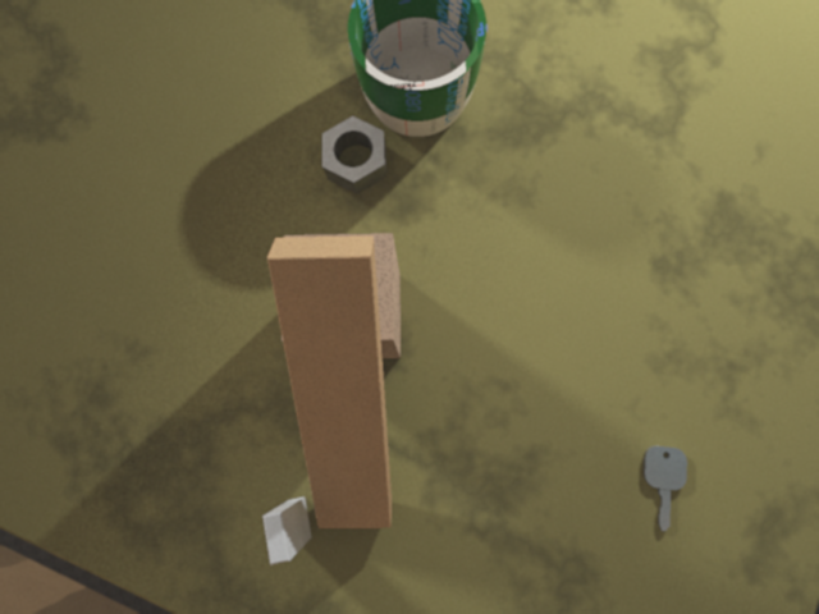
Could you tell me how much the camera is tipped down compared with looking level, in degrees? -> 79
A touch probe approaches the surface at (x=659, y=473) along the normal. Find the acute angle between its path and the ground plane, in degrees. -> 90
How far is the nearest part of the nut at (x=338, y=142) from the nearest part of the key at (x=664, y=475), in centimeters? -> 23
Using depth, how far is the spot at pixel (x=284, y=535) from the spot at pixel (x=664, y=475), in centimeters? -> 22
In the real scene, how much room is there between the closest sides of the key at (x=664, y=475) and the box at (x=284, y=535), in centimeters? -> 20
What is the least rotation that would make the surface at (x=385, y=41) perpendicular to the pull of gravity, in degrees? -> 82
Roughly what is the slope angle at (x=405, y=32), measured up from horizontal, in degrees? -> 81
